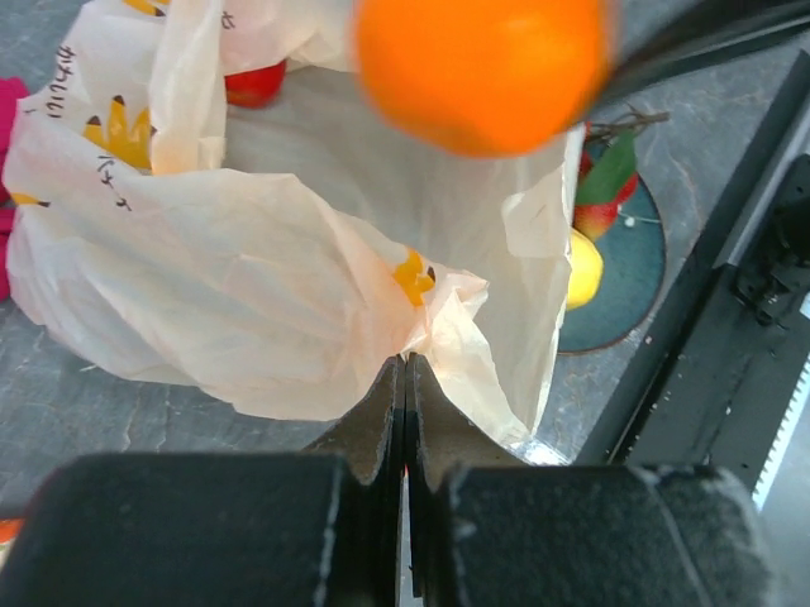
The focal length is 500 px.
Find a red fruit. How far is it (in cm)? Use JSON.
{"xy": [248, 89], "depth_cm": 36.1}
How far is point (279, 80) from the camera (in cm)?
37.3
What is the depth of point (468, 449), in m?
0.082
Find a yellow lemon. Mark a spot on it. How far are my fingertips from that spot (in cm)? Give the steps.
Where the fingertips would meet: pixel (406, 367), depth ≈ 14.9 cm
Yellow lemon: pixel (586, 259), depth ≈ 35.0 cm
Ahead = object depth − fingertip depth = 35.0 − 14.9 = 20.1 cm
Right of the fingertips ≈ 12.5 cm
Down from the fingertips ≈ -5.1 cm
Total distance = √(ahead² + right² + down²) = √(20.1² + 12.5² + (-5.1)²) = 24.2 cm
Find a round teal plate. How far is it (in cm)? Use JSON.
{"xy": [634, 252], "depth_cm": 43.3}
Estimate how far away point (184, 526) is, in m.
0.031
